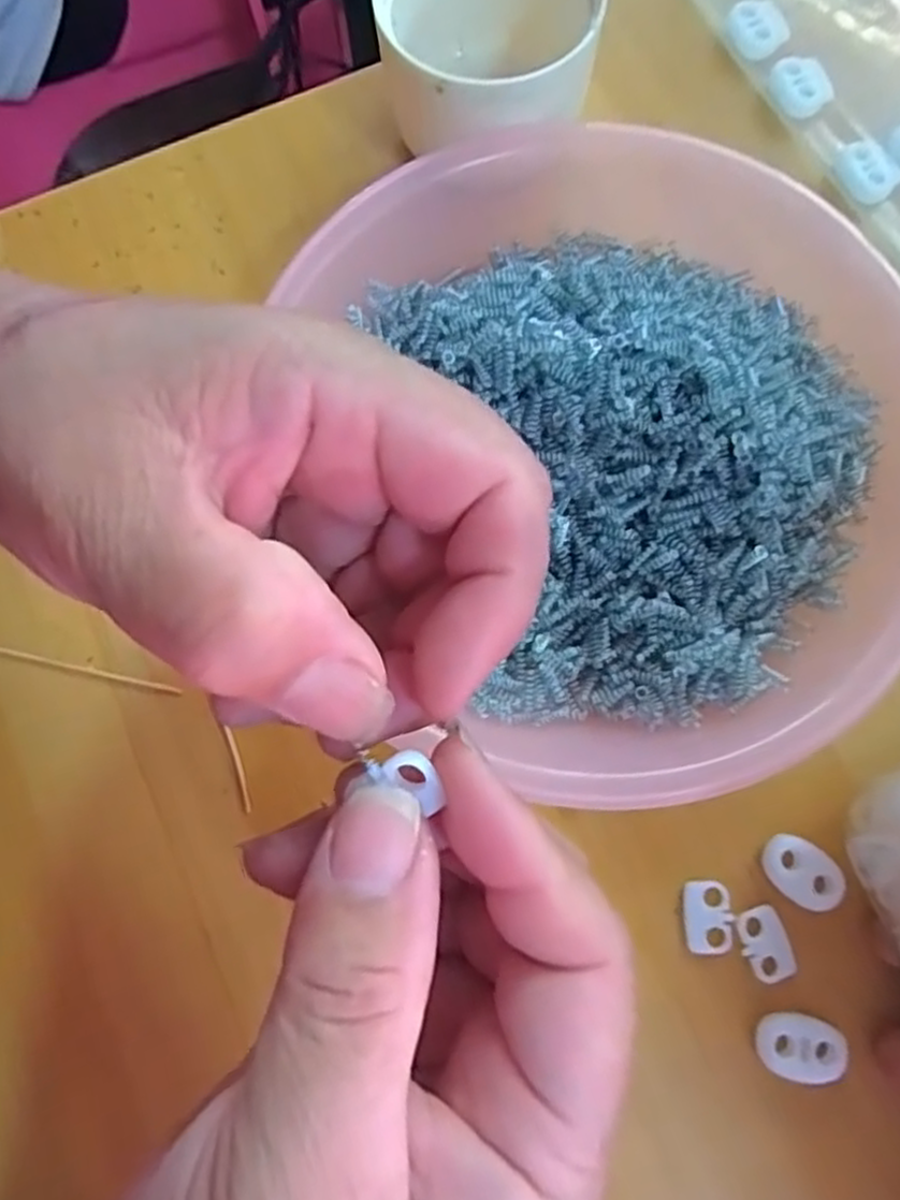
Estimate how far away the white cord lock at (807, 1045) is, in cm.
20.2
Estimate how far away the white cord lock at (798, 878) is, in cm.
21.2
